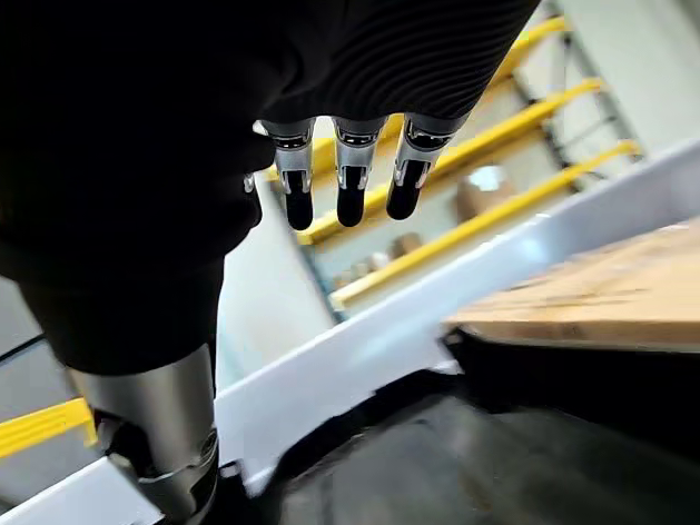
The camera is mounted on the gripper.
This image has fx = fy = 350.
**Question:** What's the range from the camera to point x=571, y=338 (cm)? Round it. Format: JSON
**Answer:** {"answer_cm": 17}

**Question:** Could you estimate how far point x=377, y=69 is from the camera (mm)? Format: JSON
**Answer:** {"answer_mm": 76}

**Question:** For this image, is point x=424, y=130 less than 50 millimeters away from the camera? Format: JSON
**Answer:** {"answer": false}

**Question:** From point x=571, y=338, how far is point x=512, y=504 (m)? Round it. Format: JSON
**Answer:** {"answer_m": 0.08}

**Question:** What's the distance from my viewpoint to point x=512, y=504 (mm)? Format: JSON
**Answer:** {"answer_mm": 150}

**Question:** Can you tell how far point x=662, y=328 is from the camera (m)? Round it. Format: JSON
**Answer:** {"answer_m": 0.13}

